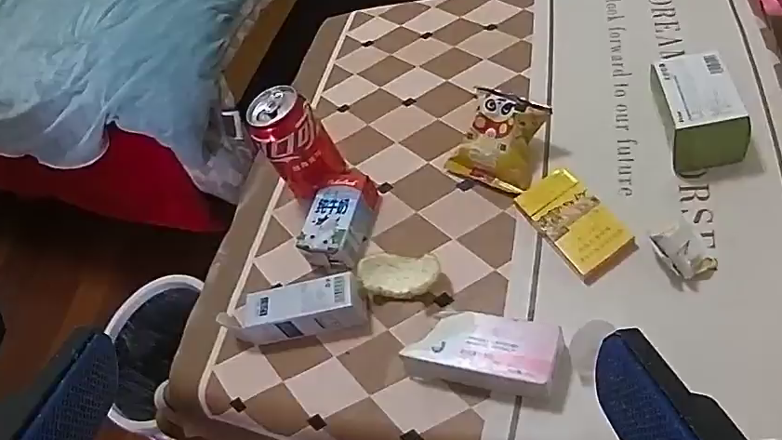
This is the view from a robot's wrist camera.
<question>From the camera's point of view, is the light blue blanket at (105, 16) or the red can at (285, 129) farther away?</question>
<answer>the light blue blanket</answer>
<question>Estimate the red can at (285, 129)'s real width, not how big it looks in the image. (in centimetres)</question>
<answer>approx. 6.0 cm</answer>
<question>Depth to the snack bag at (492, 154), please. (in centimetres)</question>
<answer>approx. 51.0 cm</answer>
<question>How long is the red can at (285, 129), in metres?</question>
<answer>approx. 0.113 m</answer>
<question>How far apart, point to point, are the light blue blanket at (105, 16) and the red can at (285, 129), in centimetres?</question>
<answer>approx. 60.1 cm</answer>
